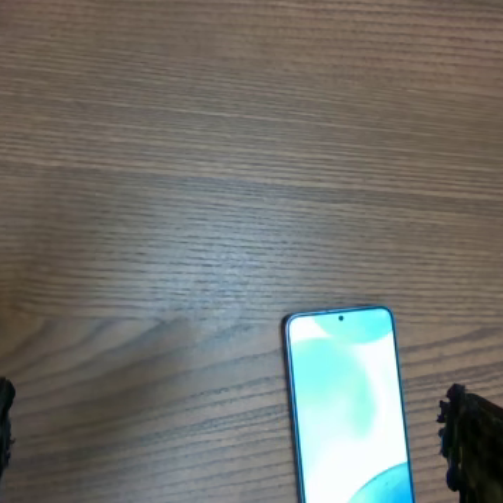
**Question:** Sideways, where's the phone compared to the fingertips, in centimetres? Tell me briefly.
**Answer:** Maybe 7.3 cm right.

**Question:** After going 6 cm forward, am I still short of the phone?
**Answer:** Yep.

